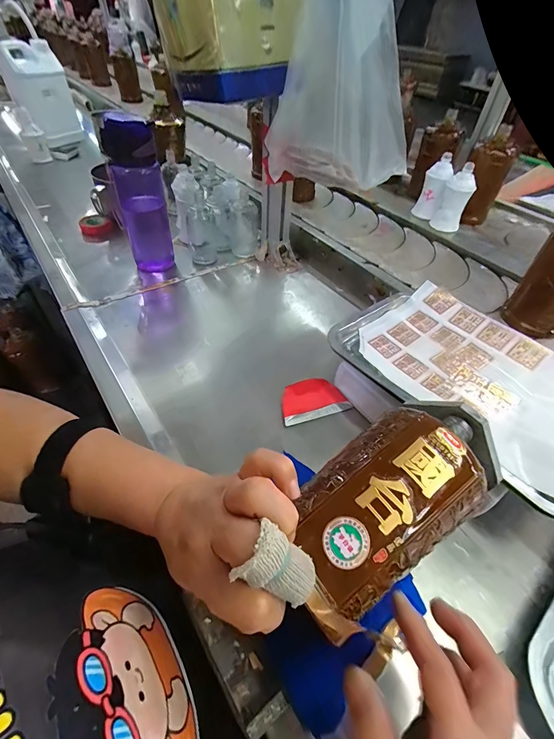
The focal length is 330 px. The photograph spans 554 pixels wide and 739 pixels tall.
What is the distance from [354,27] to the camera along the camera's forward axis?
0.370 m

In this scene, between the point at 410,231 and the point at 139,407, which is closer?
the point at 139,407

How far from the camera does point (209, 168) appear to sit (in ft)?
2.247

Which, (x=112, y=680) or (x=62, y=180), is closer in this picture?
(x=112, y=680)

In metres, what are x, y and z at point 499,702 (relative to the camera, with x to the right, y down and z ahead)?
(0.118, 0.176, 0.173)

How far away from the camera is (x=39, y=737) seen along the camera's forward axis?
14.3cm

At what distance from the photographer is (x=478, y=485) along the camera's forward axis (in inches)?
8.74

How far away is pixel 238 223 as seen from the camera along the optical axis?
685 millimetres

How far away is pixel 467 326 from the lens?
0.462 meters

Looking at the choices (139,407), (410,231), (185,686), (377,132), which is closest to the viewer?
(185,686)

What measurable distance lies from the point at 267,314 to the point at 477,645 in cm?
61.6

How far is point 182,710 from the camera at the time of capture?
0.214m

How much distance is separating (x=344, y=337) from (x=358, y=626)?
30.9 centimetres

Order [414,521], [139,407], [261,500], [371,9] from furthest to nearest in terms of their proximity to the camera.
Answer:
1. [139,407]
2. [371,9]
3. [414,521]
4. [261,500]

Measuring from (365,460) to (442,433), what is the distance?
5.6cm

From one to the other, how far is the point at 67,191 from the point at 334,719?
1.373 m

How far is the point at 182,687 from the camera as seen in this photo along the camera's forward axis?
8.94 inches

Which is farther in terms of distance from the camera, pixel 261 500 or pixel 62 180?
pixel 62 180

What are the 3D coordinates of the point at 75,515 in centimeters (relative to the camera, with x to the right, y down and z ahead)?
(-16.7, 12.1, 27.2)

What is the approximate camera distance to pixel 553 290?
1.517 ft

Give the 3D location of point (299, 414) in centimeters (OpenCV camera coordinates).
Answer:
(2.8, 5.6, 40.8)

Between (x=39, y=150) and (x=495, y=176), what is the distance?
44.15 inches

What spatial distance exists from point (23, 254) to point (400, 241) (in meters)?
0.920
